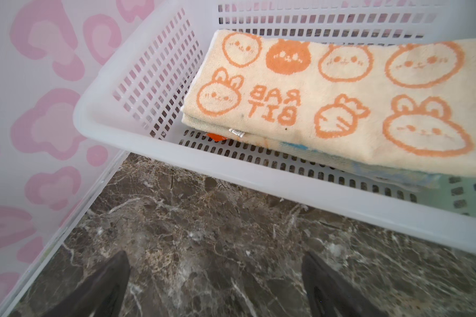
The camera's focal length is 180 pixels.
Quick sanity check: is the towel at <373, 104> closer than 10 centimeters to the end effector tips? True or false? false
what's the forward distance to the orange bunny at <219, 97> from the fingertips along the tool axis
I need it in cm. 14.9
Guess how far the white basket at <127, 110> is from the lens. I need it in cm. 19.4
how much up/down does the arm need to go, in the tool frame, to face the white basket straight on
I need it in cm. up 4.5
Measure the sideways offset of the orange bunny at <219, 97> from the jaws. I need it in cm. right 0.9
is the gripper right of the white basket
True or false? true
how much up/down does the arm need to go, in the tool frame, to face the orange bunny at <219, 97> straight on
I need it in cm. up 5.6
